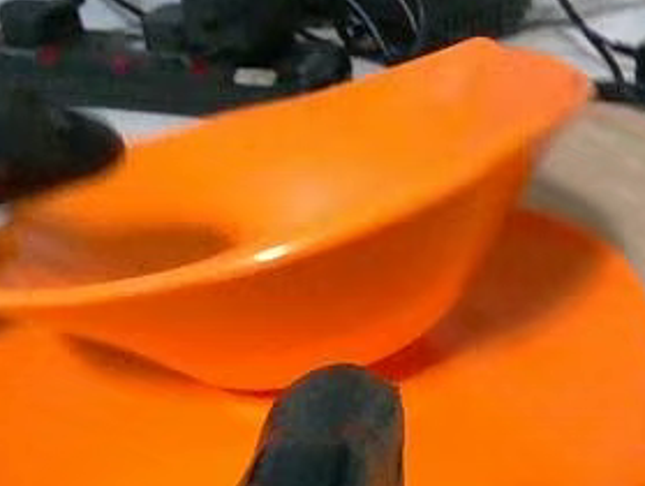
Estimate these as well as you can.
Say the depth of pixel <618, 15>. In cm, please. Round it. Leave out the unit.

60

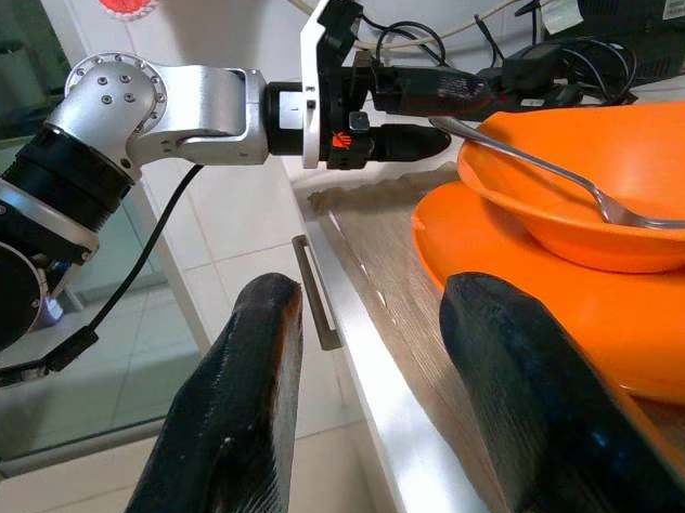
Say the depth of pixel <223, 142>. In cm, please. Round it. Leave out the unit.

28

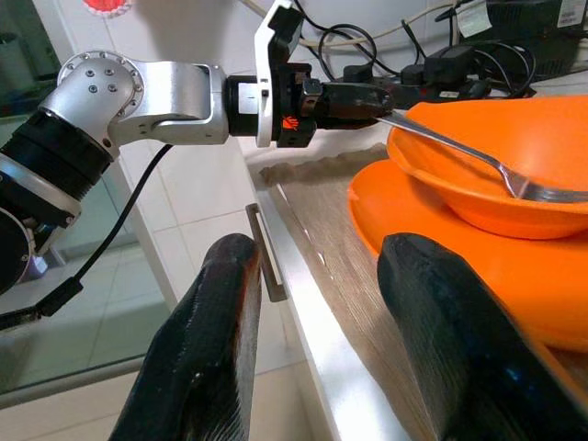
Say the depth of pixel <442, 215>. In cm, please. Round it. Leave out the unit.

25

